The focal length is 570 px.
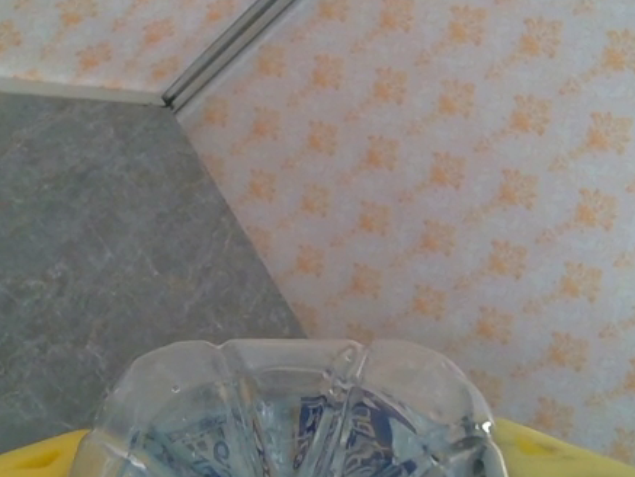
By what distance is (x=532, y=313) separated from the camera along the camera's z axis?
771mm

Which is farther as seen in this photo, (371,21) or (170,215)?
(371,21)

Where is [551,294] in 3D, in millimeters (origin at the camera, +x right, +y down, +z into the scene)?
(302, 73, 758)

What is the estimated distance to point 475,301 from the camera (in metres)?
0.796

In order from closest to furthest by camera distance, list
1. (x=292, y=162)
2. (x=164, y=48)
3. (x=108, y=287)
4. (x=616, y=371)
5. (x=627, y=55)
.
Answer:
1. (x=108, y=287)
2. (x=627, y=55)
3. (x=616, y=371)
4. (x=164, y=48)
5. (x=292, y=162)

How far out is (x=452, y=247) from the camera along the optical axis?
31.39 inches

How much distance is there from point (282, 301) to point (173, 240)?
19.9cm

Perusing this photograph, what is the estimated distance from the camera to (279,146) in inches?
34.49

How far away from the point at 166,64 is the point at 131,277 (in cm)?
38.0

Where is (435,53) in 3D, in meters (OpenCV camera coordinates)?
(0.155, -0.245, 0.766)

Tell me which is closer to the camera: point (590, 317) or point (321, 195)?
point (590, 317)

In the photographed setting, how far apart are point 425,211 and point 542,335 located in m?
0.224

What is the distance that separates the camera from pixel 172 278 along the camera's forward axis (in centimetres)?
66.4

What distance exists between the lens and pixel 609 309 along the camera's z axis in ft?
2.414

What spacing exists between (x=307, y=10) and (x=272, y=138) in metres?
0.191

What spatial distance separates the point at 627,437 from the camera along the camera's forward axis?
752 mm

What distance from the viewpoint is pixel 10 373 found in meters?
0.445

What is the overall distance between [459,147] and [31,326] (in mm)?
562

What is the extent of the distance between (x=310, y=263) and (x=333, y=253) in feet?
0.140

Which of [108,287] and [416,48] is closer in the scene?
[108,287]

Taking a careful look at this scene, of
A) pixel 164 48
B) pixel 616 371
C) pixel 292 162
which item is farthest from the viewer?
pixel 292 162

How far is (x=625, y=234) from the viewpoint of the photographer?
71.5cm

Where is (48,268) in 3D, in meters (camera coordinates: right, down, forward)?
(-0.257, 0.029, 0.530)
